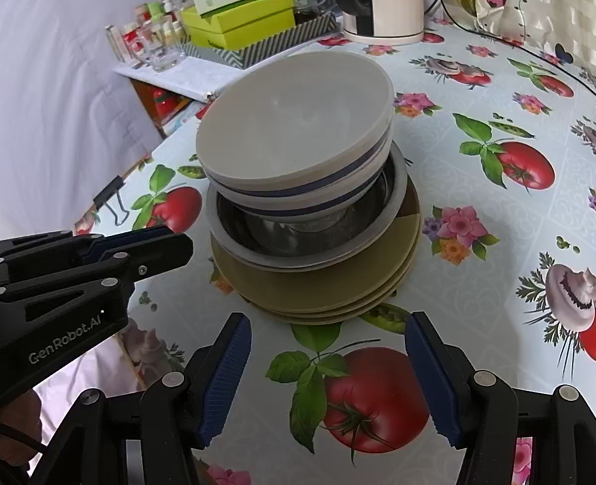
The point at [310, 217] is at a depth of 153 mm.
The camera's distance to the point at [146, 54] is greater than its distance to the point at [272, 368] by 357 mm.
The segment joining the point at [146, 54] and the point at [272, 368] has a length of 707 mm.
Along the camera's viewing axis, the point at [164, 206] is 296 mm out.
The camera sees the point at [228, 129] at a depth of 165 mm.
